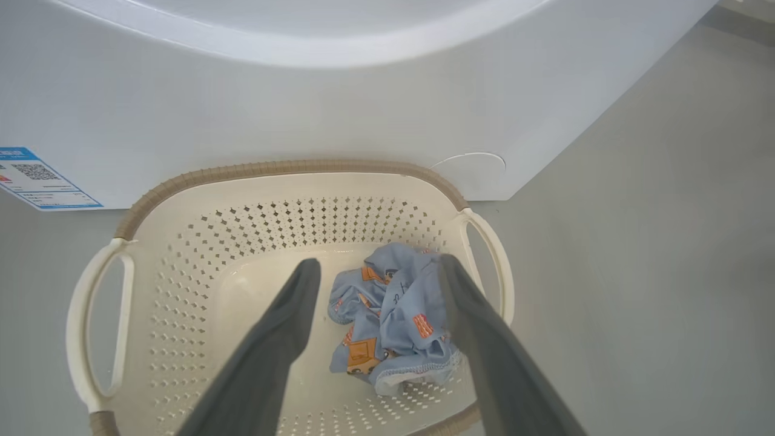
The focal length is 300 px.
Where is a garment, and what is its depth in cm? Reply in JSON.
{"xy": [394, 315], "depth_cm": 26.8}
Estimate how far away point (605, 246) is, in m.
0.47
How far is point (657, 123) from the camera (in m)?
0.65
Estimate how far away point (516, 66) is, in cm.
23.1
